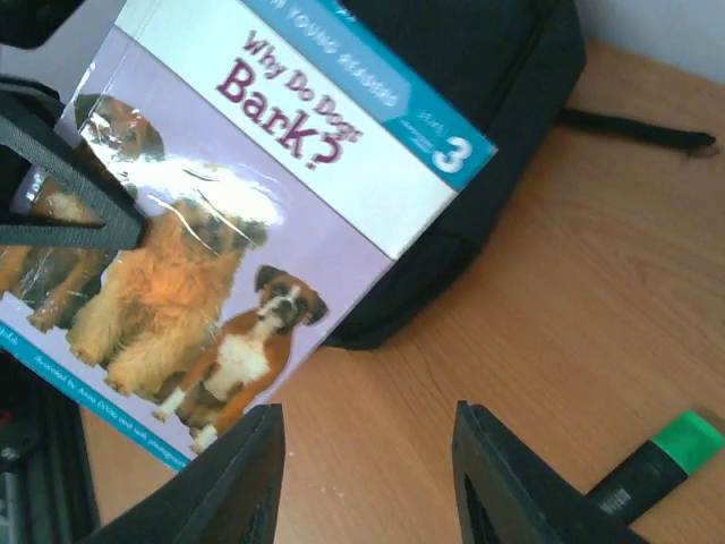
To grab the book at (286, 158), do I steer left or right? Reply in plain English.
Left!

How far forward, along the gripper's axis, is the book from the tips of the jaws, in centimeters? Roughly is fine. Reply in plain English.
Roughly 13 centimetres.

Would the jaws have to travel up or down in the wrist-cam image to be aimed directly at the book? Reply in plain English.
Looks like up.

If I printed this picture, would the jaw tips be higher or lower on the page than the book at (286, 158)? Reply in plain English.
The jaw tips are lower in the picture.

